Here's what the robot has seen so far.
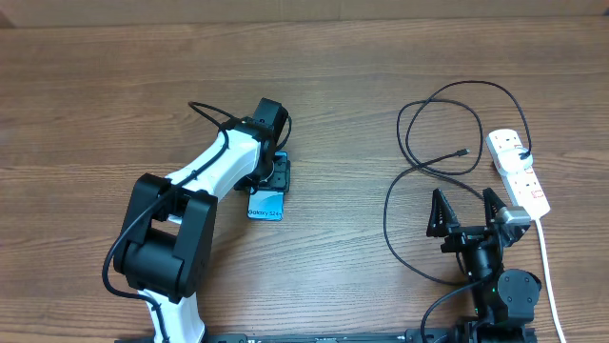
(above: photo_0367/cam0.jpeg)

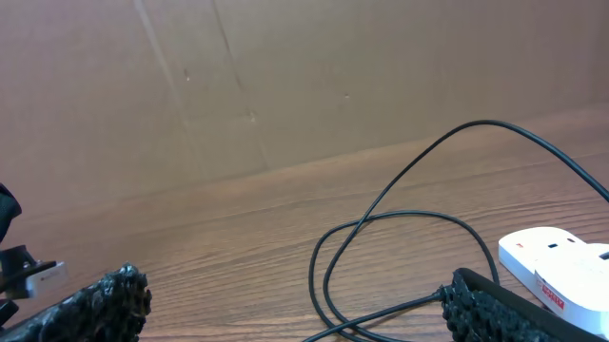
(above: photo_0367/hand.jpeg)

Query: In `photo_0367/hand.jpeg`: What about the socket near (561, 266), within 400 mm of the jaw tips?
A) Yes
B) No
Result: A)
